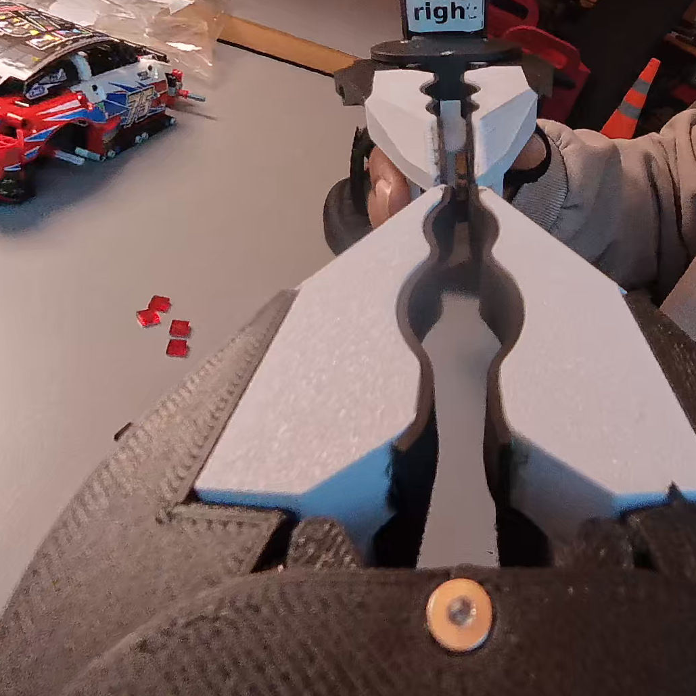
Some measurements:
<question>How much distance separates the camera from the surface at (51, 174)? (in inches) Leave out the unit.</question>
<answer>15.1</answer>
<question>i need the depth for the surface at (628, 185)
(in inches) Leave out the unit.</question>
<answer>15.2</answer>
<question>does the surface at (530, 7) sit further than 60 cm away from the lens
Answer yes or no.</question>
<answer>yes</answer>
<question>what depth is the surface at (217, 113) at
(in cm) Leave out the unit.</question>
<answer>50.7</answer>
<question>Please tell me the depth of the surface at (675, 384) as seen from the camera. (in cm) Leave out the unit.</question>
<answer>7.3</answer>
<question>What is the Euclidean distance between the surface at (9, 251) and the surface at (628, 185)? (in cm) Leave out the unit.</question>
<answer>40.8</answer>
